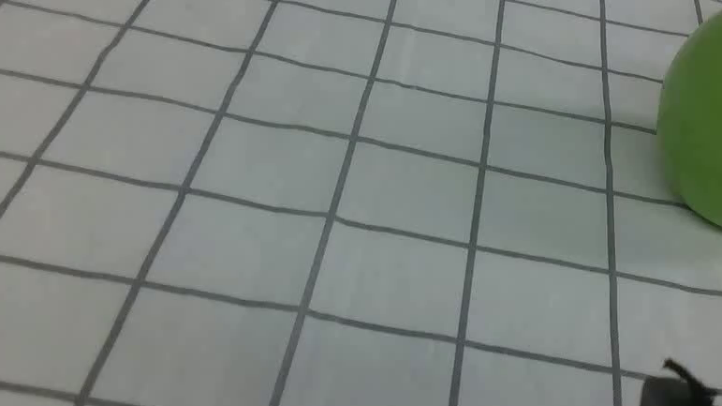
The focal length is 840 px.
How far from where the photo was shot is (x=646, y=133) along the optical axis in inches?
12.82

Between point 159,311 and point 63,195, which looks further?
point 63,195

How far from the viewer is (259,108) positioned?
31.0cm

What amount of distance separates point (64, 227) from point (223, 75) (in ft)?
0.287

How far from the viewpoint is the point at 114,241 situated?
26.1cm

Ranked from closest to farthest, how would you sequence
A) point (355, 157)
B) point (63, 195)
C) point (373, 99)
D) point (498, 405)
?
point (498, 405) → point (63, 195) → point (355, 157) → point (373, 99)

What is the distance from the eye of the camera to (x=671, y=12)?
0.392 meters

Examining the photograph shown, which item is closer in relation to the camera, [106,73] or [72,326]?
[72,326]

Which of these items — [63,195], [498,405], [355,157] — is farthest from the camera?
[355,157]

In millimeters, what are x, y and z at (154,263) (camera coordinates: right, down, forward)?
(-60, 18, 257)

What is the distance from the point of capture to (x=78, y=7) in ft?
1.113

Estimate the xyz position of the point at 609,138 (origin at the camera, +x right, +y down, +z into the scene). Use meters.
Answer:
(0.096, -0.025, 0.320)

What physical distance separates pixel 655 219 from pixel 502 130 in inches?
2.59

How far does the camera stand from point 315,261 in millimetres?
263

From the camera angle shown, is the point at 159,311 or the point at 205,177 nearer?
the point at 159,311

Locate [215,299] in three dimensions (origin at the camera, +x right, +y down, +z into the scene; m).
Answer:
(-0.042, 0.028, 0.250)

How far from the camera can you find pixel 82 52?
1.052 feet

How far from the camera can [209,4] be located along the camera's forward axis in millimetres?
351

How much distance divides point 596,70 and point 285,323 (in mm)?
184

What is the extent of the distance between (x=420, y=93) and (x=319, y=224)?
81mm

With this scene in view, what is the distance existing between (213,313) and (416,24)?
0.168 metres

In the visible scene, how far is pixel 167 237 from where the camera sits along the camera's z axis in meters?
0.264

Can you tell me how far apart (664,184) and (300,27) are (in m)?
0.156
